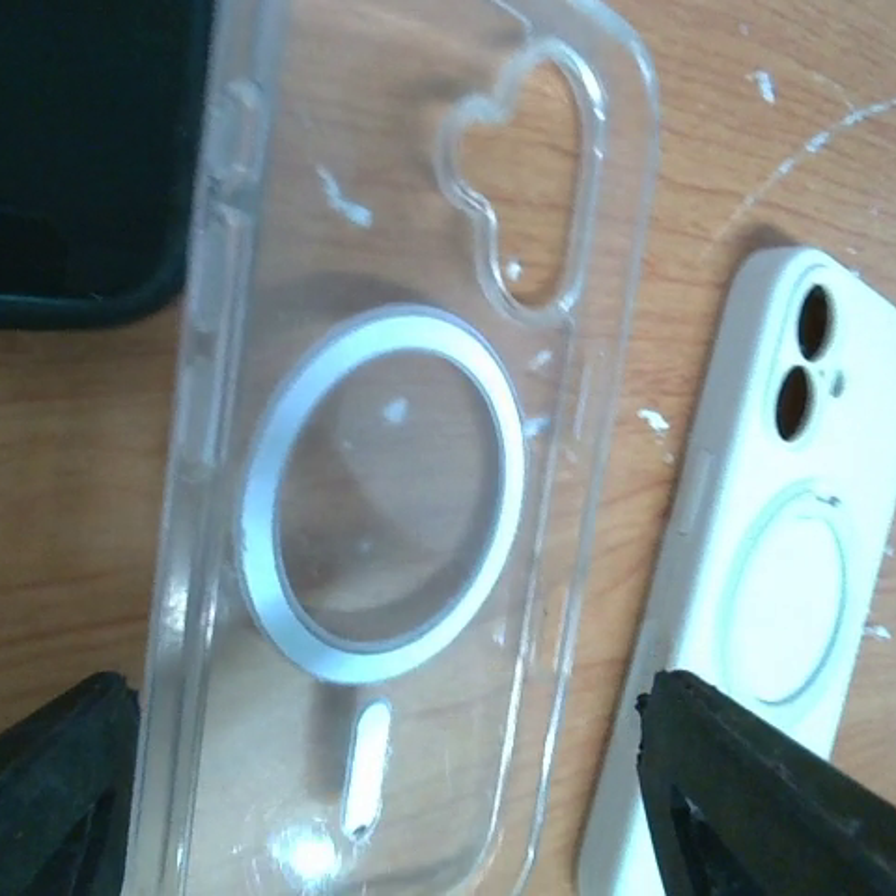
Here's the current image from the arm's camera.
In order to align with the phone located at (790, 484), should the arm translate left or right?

right

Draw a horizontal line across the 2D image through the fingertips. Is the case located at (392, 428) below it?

No.

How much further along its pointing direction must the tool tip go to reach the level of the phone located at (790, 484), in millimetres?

Approximately 68 millimetres.

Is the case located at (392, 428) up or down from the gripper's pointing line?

It's up in the gripper's frame.

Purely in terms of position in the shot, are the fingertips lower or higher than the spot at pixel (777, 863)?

The fingertips are higher in the shot.

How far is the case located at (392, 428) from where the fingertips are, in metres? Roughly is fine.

Estimated at 0.04 metres.

